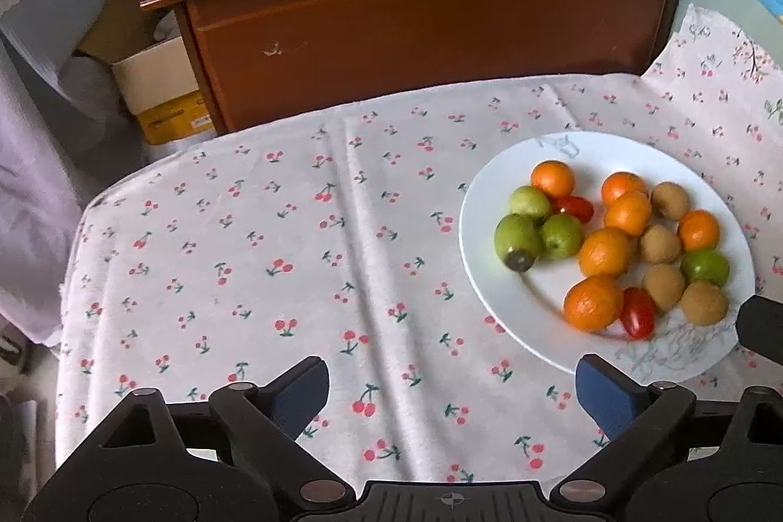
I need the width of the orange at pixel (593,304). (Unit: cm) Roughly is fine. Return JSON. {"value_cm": 3}
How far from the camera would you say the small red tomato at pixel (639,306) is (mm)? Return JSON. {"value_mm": 230}
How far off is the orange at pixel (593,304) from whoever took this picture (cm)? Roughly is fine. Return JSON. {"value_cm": 22}
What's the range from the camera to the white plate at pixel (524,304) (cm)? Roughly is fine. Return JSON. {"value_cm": 24}
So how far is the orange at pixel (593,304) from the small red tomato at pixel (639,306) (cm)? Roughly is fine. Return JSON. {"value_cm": 3}
